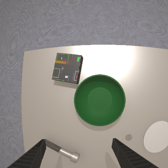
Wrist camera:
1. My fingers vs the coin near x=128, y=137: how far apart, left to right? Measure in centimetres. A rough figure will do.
right: 14 centimetres
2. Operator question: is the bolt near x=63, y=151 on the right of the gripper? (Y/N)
N
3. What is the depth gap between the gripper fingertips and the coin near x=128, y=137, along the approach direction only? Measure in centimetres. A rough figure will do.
~10 centimetres
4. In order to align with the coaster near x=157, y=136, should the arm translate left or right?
right
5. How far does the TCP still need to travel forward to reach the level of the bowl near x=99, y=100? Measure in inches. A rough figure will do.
~6 inches
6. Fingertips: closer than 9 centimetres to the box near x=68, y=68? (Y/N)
N
